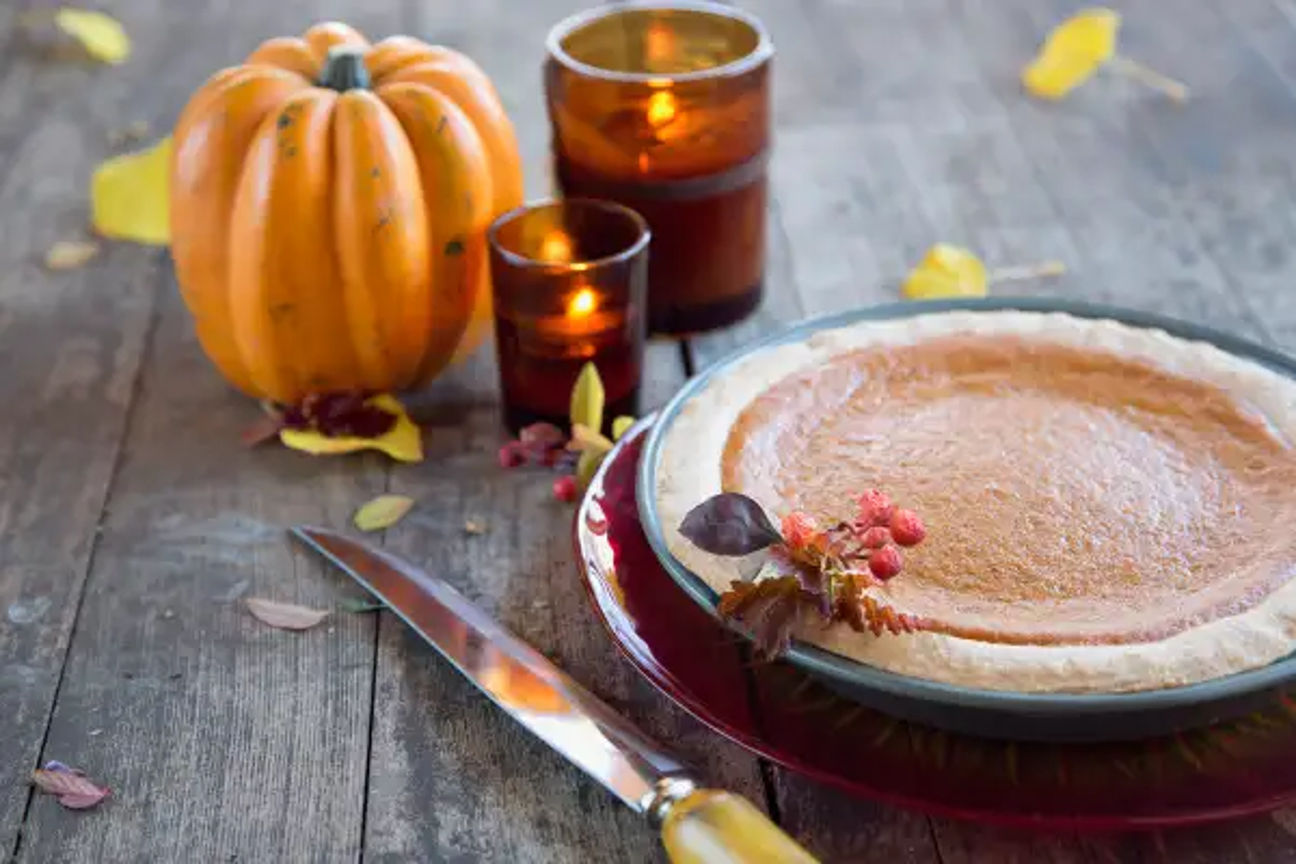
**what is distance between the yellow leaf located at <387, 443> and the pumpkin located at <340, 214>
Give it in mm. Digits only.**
96

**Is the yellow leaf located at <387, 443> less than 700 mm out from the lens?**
no

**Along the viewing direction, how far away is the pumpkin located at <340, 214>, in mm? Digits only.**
989

